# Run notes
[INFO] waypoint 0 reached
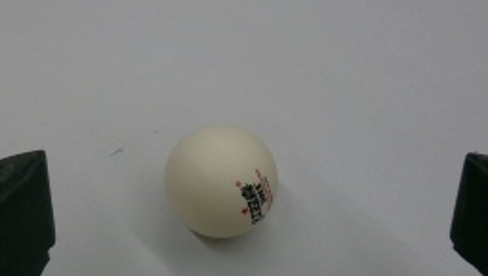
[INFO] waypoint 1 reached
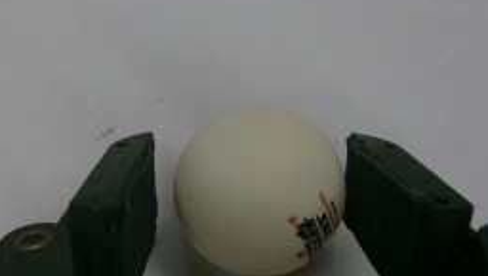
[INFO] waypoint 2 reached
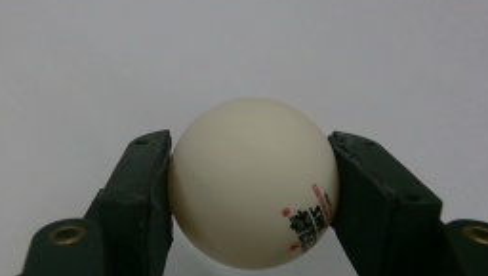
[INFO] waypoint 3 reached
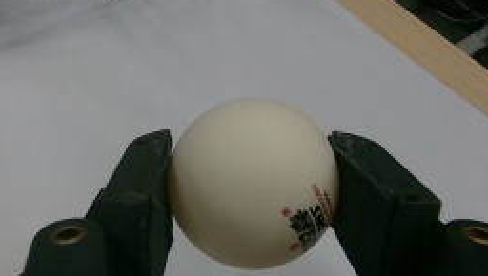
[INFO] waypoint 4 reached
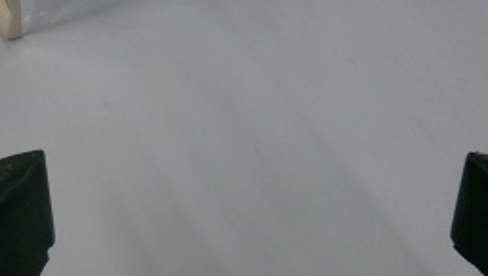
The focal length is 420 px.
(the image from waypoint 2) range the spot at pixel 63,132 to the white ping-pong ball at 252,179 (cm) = 11.1
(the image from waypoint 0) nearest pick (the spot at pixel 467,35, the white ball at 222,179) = white ball at 222,179
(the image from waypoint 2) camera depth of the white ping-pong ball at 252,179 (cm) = 7.9
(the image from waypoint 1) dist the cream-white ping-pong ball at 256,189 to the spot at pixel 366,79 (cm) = 8.0
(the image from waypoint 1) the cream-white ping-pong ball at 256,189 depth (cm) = 7.5
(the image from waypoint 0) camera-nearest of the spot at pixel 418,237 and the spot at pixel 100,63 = spot at pixel 418,237
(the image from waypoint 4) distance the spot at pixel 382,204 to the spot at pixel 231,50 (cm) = 13.1
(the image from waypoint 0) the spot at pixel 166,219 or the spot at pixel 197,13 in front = spot at pixel 166,219
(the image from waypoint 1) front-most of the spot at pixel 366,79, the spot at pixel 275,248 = spot at pixel 275,248
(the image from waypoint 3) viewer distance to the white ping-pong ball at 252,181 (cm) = 8.0
